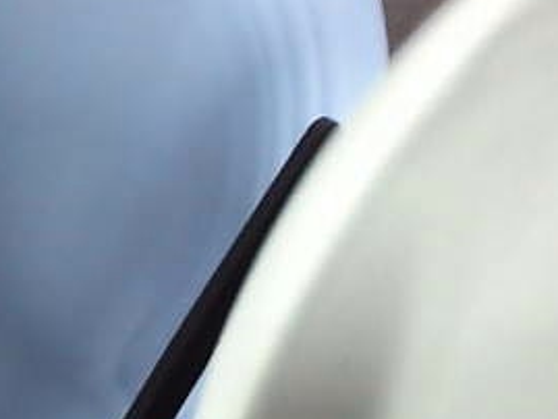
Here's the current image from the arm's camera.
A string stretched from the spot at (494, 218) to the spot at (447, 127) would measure 1.9 cm.
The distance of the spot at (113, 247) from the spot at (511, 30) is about 15.5 cm.
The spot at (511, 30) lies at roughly 13.2 cm from the camera.
